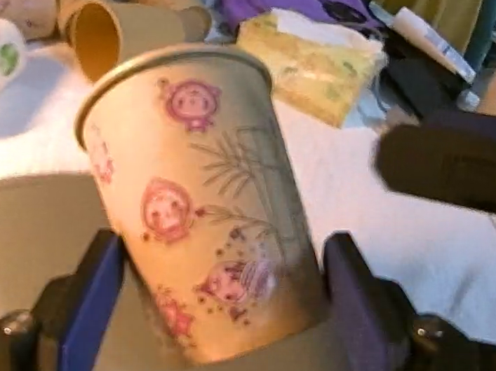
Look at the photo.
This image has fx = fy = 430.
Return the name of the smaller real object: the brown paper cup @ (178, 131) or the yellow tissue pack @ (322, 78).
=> the brown paper cup
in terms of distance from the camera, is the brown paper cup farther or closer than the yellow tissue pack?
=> closer
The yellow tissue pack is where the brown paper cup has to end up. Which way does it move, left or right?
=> right
